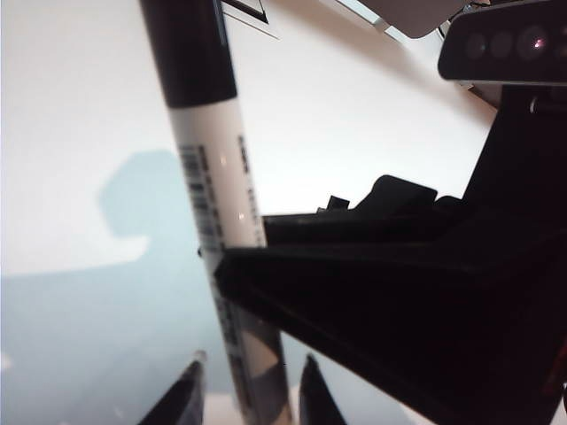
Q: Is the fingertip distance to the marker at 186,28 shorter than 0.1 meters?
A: yes
